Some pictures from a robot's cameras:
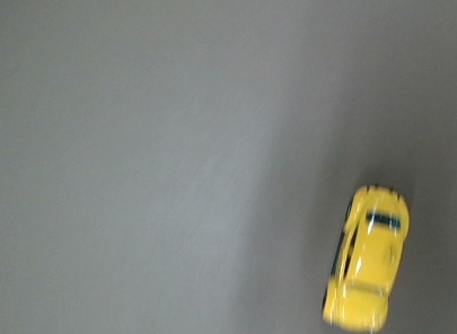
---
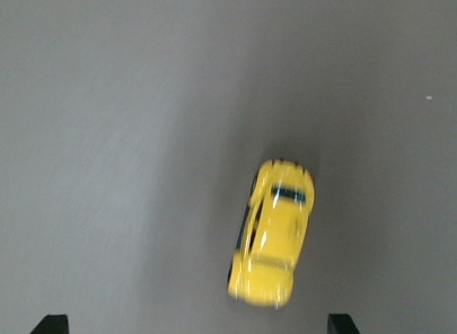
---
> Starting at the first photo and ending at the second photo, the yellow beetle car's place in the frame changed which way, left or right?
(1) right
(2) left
(2)
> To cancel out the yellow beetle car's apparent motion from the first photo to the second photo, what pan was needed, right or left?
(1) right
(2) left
(2)
